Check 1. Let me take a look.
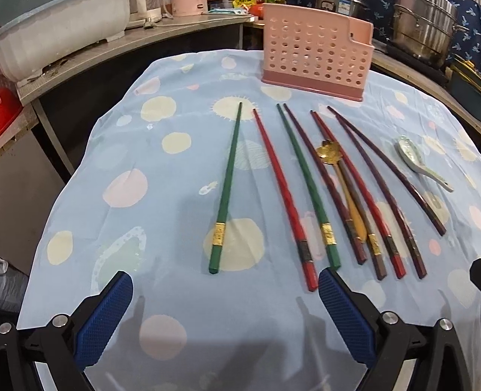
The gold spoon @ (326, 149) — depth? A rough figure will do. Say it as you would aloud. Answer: nine inches
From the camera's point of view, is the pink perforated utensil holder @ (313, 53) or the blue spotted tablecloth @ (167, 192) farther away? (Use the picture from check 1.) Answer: the pink perforated utensil holder
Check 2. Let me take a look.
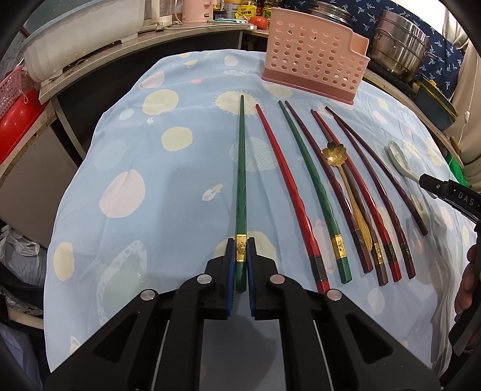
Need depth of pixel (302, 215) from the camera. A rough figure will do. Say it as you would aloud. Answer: six inches
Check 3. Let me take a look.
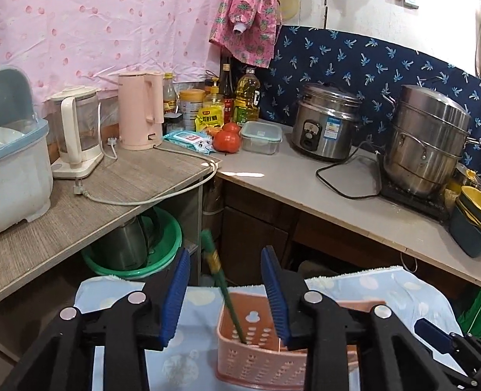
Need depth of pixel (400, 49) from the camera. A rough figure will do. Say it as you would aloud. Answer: twenty-seven inches
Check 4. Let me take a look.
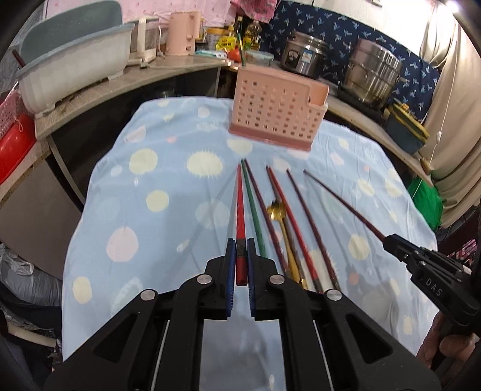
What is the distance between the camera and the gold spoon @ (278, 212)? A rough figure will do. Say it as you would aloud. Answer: ten inches
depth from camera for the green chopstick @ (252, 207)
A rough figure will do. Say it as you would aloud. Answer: ten inches
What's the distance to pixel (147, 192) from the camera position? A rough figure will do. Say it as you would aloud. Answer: ten inches
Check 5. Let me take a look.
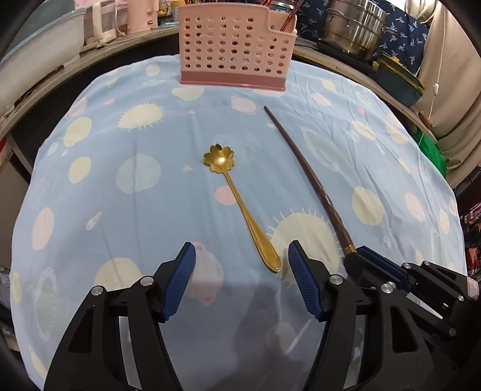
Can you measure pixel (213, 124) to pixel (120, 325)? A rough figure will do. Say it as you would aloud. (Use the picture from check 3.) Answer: thirty-four inches
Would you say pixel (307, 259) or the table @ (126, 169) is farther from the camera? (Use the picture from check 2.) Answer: the table @ (126, 169)
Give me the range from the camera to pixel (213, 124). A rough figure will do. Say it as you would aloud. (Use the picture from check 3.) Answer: thirty-four inches
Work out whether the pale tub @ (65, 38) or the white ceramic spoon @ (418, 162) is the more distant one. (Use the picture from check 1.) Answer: the pale tub
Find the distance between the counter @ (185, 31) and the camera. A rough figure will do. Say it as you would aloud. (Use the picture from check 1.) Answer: twenty inches
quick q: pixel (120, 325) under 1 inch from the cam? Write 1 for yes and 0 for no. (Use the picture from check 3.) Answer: 0
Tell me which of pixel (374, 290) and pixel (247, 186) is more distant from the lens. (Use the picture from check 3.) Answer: pixel (247, 186)
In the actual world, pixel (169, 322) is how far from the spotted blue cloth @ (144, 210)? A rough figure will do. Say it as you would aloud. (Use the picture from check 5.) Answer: three inches
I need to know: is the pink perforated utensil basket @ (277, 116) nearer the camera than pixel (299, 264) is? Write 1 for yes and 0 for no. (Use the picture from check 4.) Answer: 0
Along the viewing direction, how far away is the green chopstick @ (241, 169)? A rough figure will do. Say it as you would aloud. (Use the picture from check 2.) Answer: six inches
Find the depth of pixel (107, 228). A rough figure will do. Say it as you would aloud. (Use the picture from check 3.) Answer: sixteen inches
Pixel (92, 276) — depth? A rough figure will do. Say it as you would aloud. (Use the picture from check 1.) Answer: six inches
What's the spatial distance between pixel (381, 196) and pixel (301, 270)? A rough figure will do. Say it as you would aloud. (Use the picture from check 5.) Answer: six inches
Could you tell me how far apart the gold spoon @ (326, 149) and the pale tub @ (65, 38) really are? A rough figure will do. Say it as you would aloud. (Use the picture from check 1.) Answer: twenty-four inches
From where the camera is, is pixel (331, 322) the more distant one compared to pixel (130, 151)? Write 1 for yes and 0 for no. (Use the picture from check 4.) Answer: 0
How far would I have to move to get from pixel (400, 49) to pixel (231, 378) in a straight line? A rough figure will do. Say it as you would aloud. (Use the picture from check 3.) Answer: forty-six inches
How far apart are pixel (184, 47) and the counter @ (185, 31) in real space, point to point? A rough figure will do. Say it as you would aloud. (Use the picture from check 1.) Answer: twelve inches
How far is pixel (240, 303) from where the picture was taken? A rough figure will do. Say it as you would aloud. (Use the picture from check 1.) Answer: six inches
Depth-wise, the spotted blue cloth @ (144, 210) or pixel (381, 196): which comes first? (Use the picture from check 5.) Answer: the spotted blue cloth @ (144, 210)
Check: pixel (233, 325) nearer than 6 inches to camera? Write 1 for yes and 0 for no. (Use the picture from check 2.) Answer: 1
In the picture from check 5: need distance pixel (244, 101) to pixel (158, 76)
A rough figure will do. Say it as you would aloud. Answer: eight inches
